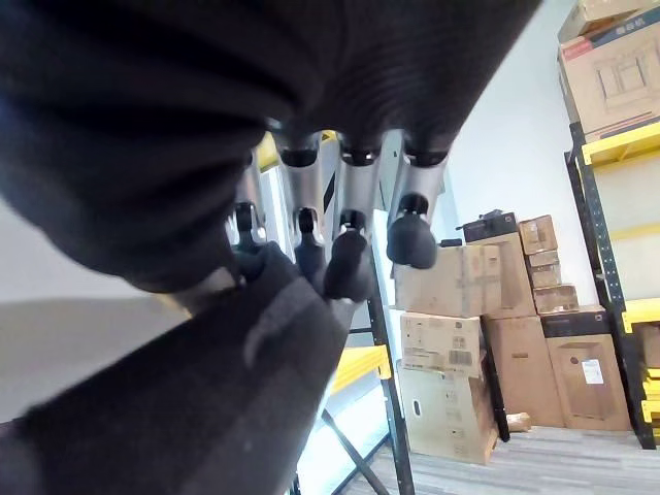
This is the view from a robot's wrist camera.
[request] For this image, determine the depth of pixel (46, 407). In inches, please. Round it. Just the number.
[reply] 3
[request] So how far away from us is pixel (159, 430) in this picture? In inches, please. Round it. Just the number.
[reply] 3
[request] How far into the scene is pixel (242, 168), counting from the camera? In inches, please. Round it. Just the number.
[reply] 3
